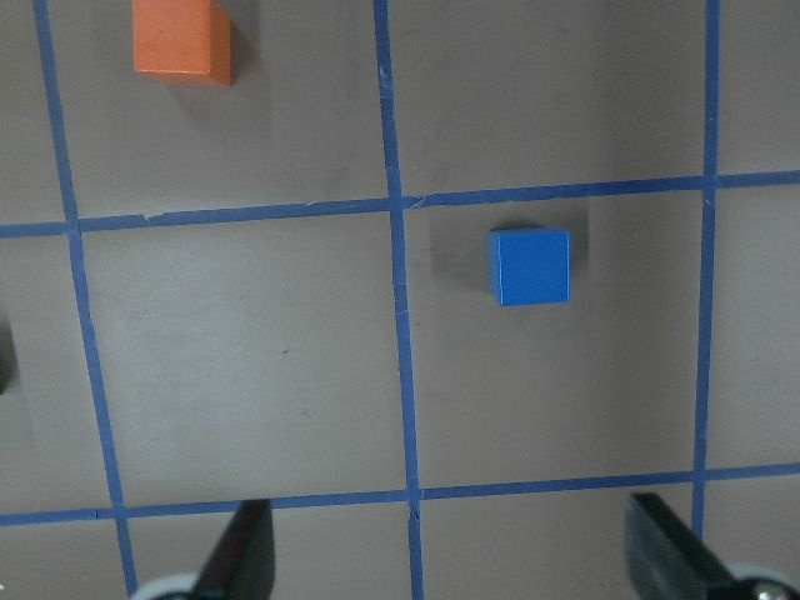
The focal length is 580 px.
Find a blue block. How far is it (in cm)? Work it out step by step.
Position in the image: (529, 259)
Edges: (489, 268), (569, 264)
Span in the image = sqrt((569 - 489)**2 + (268 - 264)**2) = 80 px
True span ~ 5.6 cm
Depth = focal length * true span / span in the image = 580 * 5.6 / 80 = 40.6 cm
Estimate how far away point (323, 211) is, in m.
0.438
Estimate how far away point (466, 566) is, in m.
0.493
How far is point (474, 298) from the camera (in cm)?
45.0
